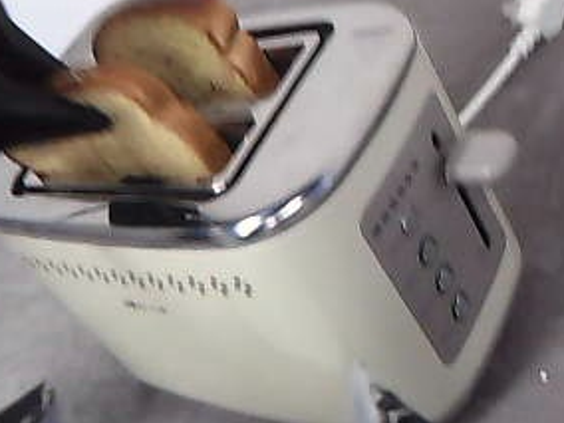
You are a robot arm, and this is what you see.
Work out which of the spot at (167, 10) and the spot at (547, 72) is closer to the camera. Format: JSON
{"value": "spot at (167, 10)"}

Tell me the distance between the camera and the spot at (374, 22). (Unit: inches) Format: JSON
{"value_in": 16}

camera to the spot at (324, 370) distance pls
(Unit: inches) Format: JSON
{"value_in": 17}

